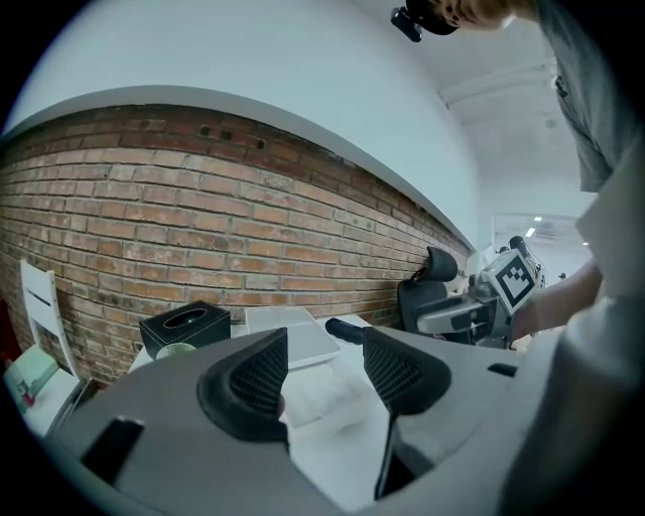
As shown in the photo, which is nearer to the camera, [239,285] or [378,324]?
[239,285]

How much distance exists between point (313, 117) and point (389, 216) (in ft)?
1.937

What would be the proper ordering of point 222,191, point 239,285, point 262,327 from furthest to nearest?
point 239,285, point 222,191, point 262,327

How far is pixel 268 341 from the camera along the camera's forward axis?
75mm

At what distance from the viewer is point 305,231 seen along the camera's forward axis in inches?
21.39

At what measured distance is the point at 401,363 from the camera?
0.172 feet

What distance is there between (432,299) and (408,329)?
0.920 feet

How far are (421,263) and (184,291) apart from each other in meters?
1.327

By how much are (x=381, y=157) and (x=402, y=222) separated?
17.68 inches

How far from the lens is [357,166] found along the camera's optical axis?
61.9 cm

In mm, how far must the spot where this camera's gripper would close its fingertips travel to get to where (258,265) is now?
431

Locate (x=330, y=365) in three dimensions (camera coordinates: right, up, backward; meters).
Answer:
(0.012, -0.269, -0.324)

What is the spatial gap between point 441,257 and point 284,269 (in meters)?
0.706

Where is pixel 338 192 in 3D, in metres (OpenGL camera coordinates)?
(0.053, 0.255, -0.590)

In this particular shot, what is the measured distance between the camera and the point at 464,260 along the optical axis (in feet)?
5.927

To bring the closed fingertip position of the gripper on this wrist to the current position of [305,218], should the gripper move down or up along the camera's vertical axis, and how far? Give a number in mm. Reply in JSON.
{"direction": "up", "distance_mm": 189}

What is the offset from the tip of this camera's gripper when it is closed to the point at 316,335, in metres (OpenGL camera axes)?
(-0.029, -0.154, -0.259)

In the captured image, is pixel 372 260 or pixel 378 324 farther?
pixel 378 324

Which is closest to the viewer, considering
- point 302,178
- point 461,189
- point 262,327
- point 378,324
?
point 262,327

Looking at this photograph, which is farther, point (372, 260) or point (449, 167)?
point (449, 167)

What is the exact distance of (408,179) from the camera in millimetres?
600

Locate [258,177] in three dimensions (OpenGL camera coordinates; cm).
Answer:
(-21.5, 25.1, -43.6)

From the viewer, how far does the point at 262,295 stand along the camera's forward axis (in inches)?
19.40

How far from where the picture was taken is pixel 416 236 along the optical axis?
36.84 inches

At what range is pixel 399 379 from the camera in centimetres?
5.3

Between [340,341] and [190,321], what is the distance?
0.442 meters

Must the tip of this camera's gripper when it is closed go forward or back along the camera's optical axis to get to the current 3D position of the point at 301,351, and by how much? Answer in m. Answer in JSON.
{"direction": "forward", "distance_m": 0.183}
